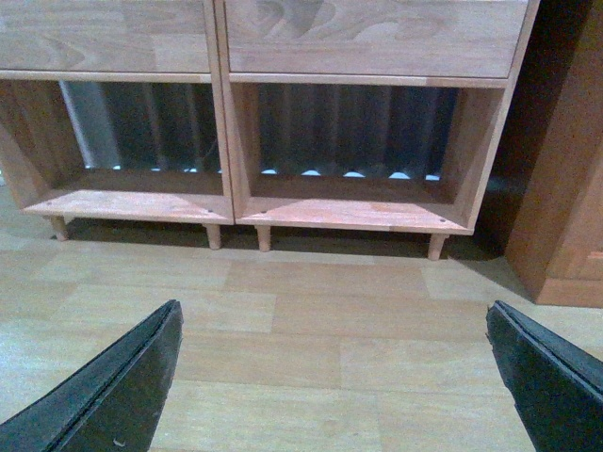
Tell me by how much the spot at (61, 241) is farther from the camera than the spot at (204, 383).
40.0 centimetres

From the camera, how far is the darker wooden cabinet seen at (570, 189)?
75.3 centimetres

depth of the spot at (55, 264)
102.7 centimetres

I'd like the distance from the camera to the spot at (498, 104).
77.8 centimetres

Camera distance of the spot at (557, 429)?
7.8 centimetres

So how far away from us is the spot at (65, 258) in this picture?
104.6 centimetres

Calculate the distance from the darker wooden cabinet seen at (570, 189) to the spot at (61, 241).
132.0 centimetres

